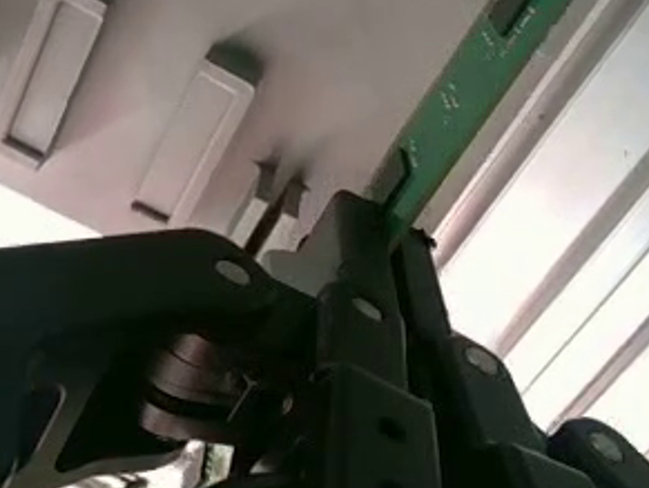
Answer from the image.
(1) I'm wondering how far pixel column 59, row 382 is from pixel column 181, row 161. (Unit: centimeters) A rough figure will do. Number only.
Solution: 18
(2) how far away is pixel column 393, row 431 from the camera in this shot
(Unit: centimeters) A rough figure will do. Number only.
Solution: 10
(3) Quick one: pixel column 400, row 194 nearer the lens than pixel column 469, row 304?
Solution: yes
